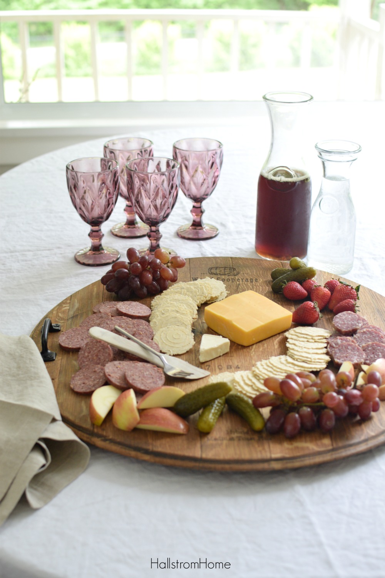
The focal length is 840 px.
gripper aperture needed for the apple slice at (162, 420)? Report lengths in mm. Approx. 29 mm.
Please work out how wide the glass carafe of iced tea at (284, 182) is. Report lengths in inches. Approx. 3.4 in.
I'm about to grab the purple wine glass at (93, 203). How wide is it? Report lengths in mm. Approx. 72 mm.
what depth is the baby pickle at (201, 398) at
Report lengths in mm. Approx. 1045 mm.
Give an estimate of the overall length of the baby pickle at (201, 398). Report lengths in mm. Approx. 76 mm.
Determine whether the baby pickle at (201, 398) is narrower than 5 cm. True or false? True.
